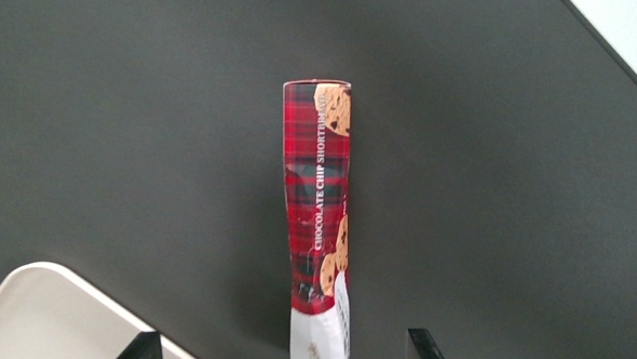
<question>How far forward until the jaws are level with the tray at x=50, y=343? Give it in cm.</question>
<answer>18.9 cm</answer>
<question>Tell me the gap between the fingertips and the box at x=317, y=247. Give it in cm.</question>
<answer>10.5 cm</answer>
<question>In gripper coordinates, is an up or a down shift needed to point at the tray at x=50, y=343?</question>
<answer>Down</answer>
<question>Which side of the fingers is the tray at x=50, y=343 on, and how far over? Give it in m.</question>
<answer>Left by 0.218 m</answer>
